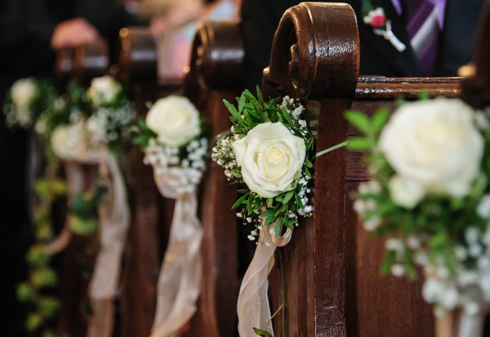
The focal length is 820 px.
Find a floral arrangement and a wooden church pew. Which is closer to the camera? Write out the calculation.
Floral arrangement: at (63, 141), depth ≈ 159.9 cm
Wooden church pew: at (211, 195), depth ≈ 114.7 cm
Depths: 114.7 < 159.9
Answer: wooden church pew
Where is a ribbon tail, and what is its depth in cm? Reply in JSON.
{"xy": [179, 269], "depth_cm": 123.3}
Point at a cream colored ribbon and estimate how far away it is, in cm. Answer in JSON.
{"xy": [259, 285], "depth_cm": 93.4}
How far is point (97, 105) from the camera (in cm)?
145.6
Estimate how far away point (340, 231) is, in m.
0.84
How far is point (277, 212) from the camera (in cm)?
85.2
